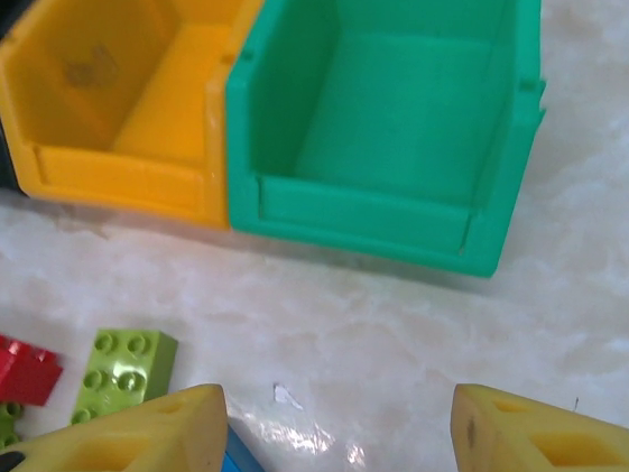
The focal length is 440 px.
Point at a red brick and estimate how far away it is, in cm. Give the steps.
Position in the image: (11, 370)
Opposite edges: (5, 401), (22, 342)
Span in pixels = √((22 - 5)² + (401 - 342)²) = 61 px
Actual span ≈ 2.5 cm
Depth = focal length × actual span / span in pixels = 440 × 2.5 / 61 = 18.0 cm
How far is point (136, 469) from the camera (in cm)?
6.0
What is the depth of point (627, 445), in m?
0.065
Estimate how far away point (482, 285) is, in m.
0.211
